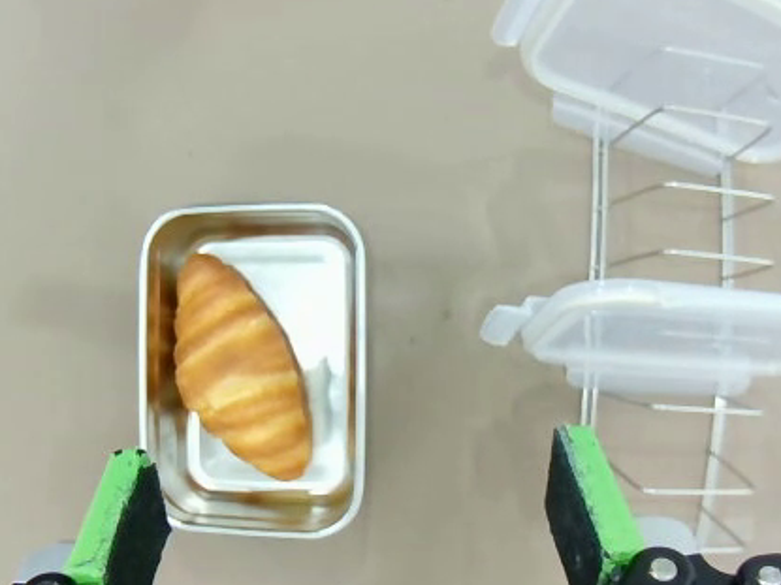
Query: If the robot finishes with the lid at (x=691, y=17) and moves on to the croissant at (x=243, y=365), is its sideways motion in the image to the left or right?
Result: left
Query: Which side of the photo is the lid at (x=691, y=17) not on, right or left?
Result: left
